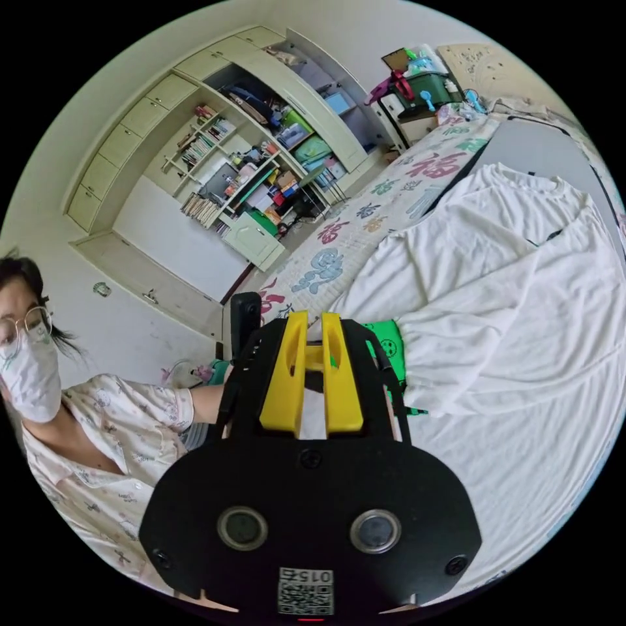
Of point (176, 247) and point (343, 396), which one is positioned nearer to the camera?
point (343, 396)

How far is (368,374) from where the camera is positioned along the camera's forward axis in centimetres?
7.6

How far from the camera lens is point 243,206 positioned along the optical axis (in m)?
2.23

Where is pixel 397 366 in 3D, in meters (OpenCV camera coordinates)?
(0.135, 0.079, 0.263)

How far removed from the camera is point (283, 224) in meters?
2.77

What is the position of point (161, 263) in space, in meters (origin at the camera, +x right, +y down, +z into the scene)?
(-2.601, -0.908, 2.490)

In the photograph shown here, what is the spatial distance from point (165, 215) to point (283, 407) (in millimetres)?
3536

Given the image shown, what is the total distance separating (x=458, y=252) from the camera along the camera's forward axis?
0.28 meters

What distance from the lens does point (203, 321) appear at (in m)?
2.52

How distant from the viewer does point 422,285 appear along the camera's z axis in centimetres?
31.4

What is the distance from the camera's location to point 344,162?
2.08 meters

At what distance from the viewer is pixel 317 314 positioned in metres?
0.49

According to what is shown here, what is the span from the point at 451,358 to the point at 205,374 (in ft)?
5.09

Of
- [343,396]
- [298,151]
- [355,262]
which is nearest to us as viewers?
[343,396]

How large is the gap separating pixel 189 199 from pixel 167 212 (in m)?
0.79

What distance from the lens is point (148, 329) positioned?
4.842 ft

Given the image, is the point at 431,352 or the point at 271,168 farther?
the point at 271,168

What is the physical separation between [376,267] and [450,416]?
0.35 metres

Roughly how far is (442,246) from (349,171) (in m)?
2.71

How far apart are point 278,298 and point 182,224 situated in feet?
9.63

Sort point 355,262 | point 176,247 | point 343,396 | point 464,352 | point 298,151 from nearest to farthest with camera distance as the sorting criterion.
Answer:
point 343,396, point 464,352, point 355,262, point 298,151, point 176,247

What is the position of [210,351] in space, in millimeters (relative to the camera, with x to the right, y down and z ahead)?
(-1265, 447, 2097)

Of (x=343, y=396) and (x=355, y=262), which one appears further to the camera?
(x=355, y=262)
